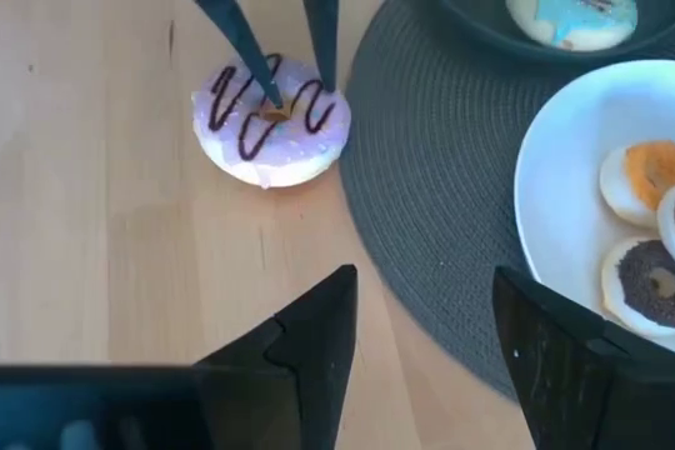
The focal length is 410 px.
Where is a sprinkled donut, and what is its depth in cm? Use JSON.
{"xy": [273, 151], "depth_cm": 20.4}
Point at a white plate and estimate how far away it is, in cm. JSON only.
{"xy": [643, 100], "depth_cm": 25.5}
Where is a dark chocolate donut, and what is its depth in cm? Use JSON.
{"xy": [668, 294], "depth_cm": 19.2}
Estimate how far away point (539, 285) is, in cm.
9.3
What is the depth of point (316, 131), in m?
0.212
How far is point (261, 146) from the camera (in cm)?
20.4
